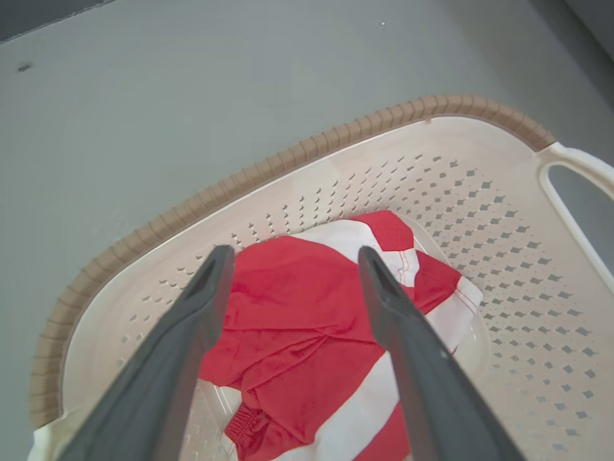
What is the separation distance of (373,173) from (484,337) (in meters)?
0.18

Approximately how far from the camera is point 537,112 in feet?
1.34

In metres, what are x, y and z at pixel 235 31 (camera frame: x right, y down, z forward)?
(-0.093, -0.259, 0.406)

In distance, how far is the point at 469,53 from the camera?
42.6 centimetres

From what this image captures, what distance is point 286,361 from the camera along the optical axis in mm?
250

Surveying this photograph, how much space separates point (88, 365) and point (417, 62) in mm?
471

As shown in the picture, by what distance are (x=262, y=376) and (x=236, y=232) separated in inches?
4.77

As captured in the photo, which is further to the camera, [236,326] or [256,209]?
[236,326]

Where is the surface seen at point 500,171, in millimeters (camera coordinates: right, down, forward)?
(132, -40, 217)

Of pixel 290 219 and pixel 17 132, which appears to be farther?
pixel 17 132

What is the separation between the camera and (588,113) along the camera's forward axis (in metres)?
0.41

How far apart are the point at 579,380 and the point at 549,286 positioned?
6.2 cm

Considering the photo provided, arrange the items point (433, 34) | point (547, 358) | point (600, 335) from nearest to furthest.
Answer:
1. point (600, 335)
2. point (547, 358)
3. point (433, 34)

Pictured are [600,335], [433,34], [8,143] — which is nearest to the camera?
[600,335]

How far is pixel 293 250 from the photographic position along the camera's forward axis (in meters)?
0.26

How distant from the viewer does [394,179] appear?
10.16 inches

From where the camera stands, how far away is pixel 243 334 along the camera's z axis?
25.7 centimetres

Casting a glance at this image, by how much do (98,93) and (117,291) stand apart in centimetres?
32.4

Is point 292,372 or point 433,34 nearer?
point 292,372

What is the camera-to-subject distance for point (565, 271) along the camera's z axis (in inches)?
8.15

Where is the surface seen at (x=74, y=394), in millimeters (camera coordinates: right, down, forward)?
(-118, 84, 145)

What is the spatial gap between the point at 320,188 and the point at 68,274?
0.29 meters

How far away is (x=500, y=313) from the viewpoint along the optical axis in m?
0.26
